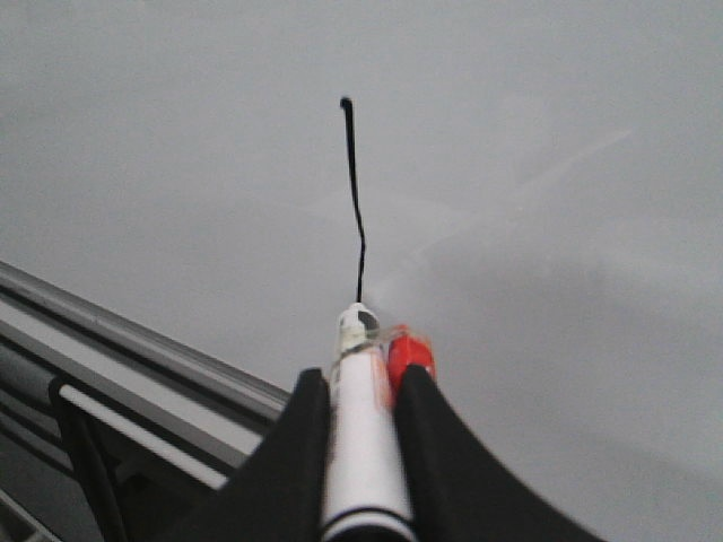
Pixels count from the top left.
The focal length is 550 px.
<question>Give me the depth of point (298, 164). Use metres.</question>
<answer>Roughly 0.251 m.</answer>
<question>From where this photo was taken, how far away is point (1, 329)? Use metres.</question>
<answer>Roughly 0.408 m.</answer>
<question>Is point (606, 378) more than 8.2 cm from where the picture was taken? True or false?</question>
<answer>True.</answer>
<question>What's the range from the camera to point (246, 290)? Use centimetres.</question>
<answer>Roughly 26.2 cm.</answer>
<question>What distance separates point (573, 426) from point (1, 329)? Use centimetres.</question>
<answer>Roughly 40.1 cm.</answer>
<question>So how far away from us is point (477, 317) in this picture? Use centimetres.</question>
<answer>Roughly 20.9 cm.</answer>
